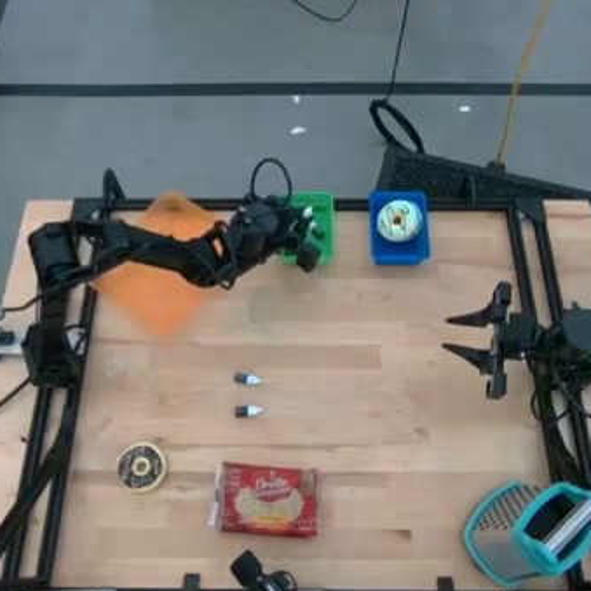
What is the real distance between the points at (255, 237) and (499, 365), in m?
0.427
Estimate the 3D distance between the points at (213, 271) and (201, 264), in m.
0.030
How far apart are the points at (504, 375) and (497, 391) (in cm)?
2.6
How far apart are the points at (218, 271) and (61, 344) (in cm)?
28.1
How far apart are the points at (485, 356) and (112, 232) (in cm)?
57.3
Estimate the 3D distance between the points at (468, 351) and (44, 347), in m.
0.668
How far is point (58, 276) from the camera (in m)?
0.713
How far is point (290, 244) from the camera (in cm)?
100.4
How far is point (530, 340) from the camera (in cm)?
78.9
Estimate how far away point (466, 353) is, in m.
0.858
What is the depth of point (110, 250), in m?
0.744
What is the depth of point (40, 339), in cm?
86.8
